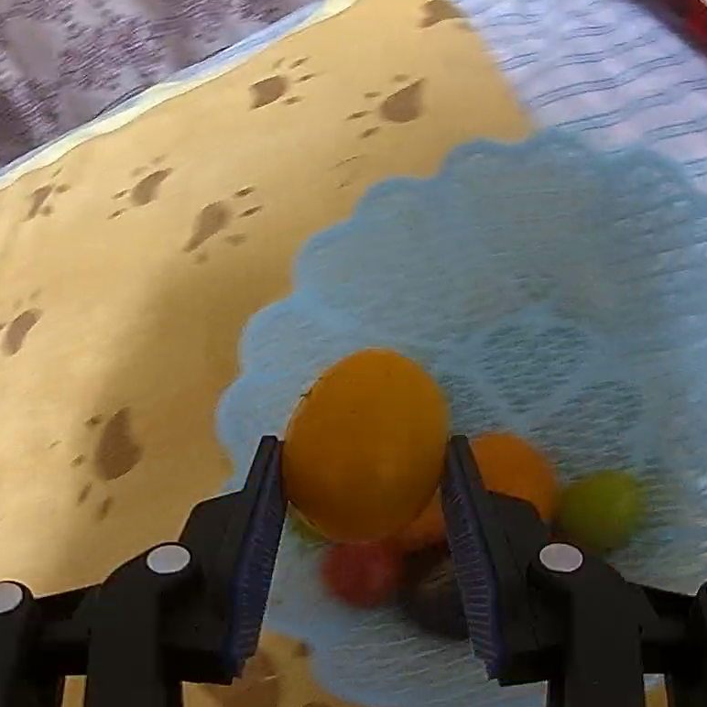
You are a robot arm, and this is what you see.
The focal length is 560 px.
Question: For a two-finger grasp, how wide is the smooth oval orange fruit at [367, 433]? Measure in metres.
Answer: Probably around 0.033m.

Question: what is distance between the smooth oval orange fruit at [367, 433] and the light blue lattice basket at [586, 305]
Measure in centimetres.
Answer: Looks like 14.8cm.

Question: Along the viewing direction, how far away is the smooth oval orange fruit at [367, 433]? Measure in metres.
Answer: About 0.109m from the camera.

